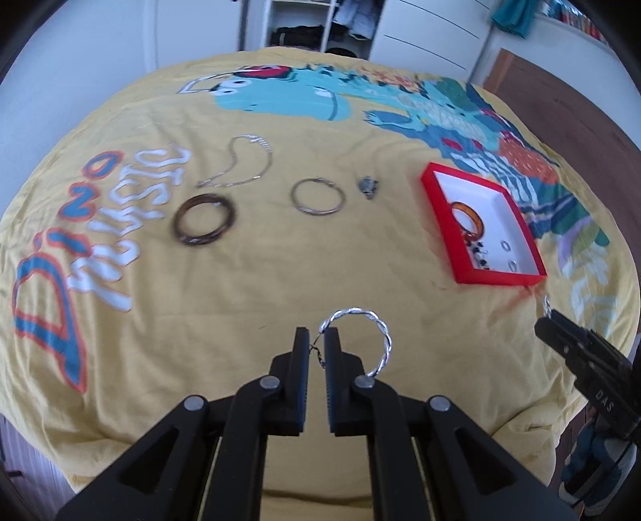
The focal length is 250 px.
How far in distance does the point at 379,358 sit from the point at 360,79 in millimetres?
861

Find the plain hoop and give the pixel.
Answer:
(317,197)

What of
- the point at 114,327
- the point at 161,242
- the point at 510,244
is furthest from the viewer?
the point at 510,244

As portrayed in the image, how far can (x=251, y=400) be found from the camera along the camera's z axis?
6.4 cm

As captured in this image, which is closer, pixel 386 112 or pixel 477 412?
pixel 477 412

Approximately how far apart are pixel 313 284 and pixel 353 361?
151 millimetres

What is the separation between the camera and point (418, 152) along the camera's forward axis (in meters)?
0.419

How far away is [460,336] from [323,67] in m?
0.888

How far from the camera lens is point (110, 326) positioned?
0.170 meters

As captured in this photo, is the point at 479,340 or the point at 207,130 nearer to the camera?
the point at 479,340

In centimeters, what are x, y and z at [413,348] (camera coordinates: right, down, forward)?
(9.4, 7.7, 22.1)

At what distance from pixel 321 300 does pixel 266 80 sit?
0.651 meters

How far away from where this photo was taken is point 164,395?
6.17 inches

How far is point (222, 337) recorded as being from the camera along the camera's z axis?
0.196m

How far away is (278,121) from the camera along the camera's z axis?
1.299 feet

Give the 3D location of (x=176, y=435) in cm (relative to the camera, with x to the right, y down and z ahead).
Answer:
(-3.9, 4.6, 4.9)

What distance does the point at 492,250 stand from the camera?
32.3 cm

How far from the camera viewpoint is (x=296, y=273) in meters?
0.246

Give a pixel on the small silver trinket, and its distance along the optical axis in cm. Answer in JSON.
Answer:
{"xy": [369, 187], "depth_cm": 33.8}
